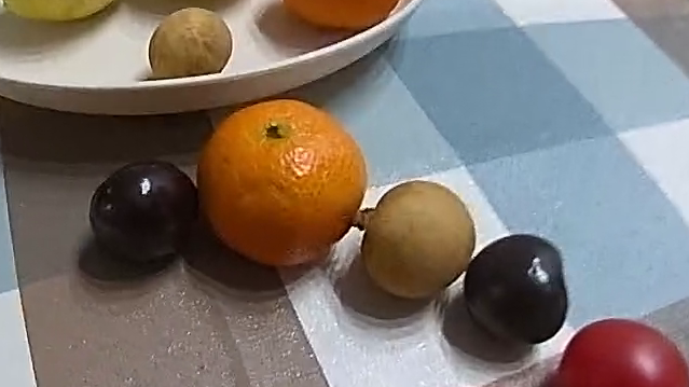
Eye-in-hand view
[request] To end up at the plate at (87,65), should the small tan fruit at (417,245) be nudged left or right?
[reply] left
[request] Is a finger opening of 2 inches too small for the small tan fruit at (417,245)?
[reply] no
[request] With the small tan fruit at (417,245) as the fixed target, is the plate at (87,65) moved down or up in the image?
[reply] down
